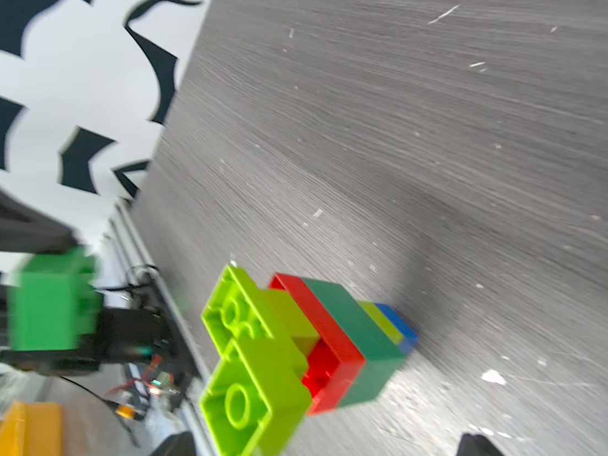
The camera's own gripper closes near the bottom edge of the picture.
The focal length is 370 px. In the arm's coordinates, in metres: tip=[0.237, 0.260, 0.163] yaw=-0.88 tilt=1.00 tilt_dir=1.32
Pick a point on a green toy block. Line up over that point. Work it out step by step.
Green toy block: pixel (54, 299)
Where the gripper would land: (519, 405)
Offset right in the picture ≈ -0.100 m
Offset up in the picture ≈ 0.040 m
Picture right, in the arm's axes = (cos(yaw), sin(yaw)) = (cos(-0.88), sin(-0.88)) = (0.637, -0.771)
Picture up, in the arm's axes = (-sin(yaw), cos(yaw)) = (0.771, 0.637)
Move = offset right · picture right + offset up · picture up = -0.100 · (0.637, -0.771) + 0.040 · (0.771, 0.637) = (-0.033, 0.103) m
Target = tip + move = (0.237, 0.260) + (-0.033, 0.103) = (0.204, 0.363) m
Length of the move = √((-0.033)² + 0.103²) = 0.108 m
Lined up before the move (within 0.02 m)? 0.108 ≥ 0.02, so no
